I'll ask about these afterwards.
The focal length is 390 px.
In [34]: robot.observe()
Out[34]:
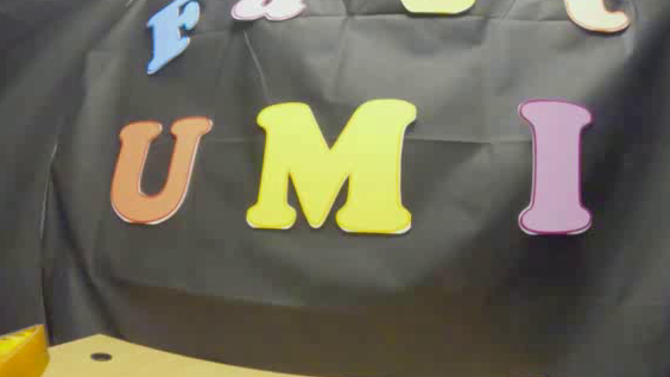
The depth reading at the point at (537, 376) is 61.2 centimeters.
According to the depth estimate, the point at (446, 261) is 69.6 centimeters from the camera.
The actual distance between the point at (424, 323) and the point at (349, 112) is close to 54.2 centimeters.
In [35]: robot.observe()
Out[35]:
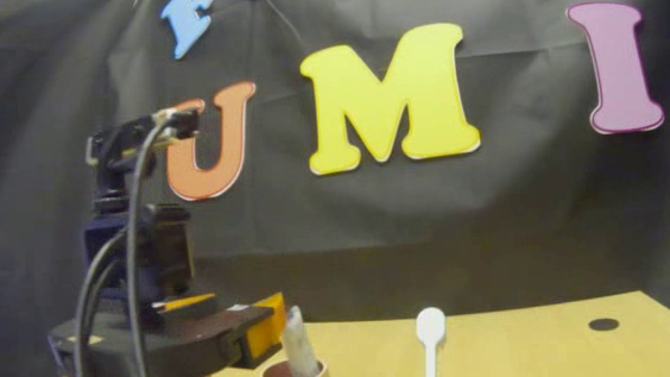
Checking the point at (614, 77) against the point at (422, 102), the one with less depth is the point at (614, 77).
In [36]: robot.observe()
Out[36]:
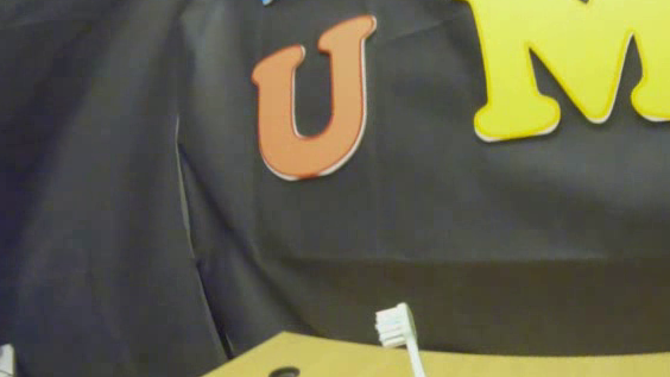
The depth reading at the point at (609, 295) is 37.3 centimeters.
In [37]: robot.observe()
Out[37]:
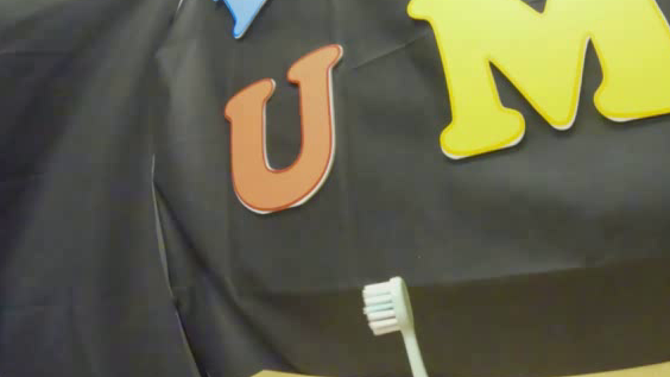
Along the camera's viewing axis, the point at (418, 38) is 56.1 centimeters out.
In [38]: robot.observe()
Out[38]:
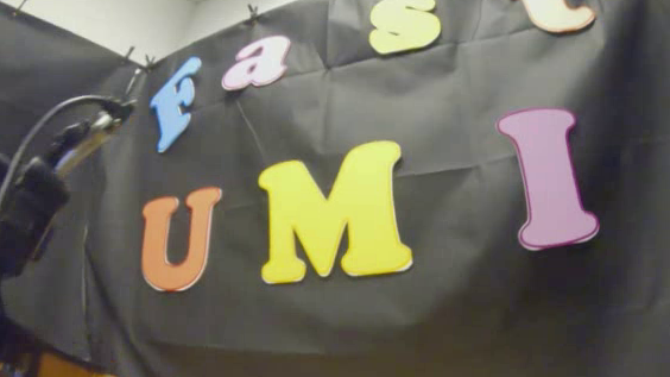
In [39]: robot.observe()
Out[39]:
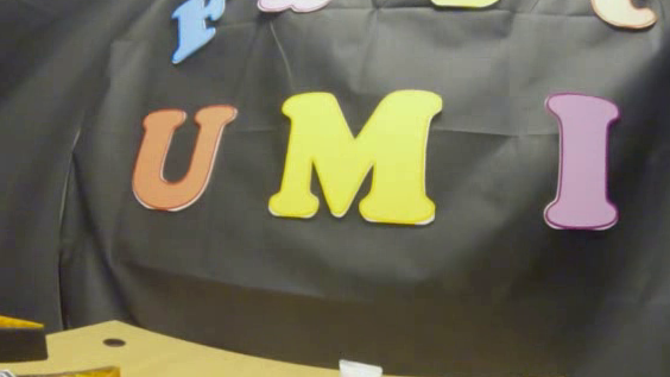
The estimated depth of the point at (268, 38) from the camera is 102.0 centimeters.
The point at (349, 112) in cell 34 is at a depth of 85.5 centimeters.
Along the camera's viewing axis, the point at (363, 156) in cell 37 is 61.6 centimeters out.
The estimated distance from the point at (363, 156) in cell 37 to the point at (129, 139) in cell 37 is 77.5 centimeters.
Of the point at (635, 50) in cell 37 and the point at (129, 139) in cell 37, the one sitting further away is the point at (129, 139) in cell 37.
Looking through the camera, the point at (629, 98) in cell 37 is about 34.4 centimeters away.
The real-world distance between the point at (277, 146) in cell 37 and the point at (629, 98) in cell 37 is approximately 61.9 centimeters.
